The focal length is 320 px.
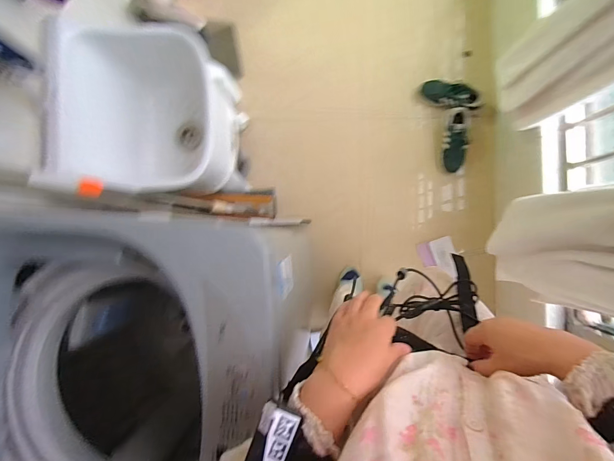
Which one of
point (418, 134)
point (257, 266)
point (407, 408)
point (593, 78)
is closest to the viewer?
point (407, 408)

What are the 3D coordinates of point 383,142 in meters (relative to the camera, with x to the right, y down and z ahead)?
(0.298, -0.345, 1.228)

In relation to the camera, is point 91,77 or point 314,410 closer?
point 314,410

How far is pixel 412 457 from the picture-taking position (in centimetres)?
25.2

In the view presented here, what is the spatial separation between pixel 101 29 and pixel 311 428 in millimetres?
1003

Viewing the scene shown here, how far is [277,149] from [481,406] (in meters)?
1.134

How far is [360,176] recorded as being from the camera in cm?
128.5

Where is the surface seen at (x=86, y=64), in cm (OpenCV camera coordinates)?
(-54.6, -41.4, 79.9)

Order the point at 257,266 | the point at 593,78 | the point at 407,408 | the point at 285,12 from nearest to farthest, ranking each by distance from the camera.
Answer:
the point at 407,408 → the point at 257,266 → the point at 593,78 → the point at 285,12

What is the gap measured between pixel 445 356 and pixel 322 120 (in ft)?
3.332

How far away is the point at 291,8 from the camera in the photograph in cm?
144.8

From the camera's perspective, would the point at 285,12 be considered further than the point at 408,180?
Yes

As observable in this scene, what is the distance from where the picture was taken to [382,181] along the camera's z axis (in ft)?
4.182

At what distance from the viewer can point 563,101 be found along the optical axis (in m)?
0.878

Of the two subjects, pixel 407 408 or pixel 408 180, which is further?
pixel 408 180

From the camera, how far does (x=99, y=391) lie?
862 mm

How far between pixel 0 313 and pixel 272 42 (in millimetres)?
1393

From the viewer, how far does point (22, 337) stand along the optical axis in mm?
554

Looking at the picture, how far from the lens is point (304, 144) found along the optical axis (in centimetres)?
126.3

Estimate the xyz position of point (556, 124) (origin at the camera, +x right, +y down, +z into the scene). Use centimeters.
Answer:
(76.4, -32.4, 95.0)

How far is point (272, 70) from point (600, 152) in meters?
1.258

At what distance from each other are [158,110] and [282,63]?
683 millimetres

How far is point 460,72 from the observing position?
185.0 centimetres
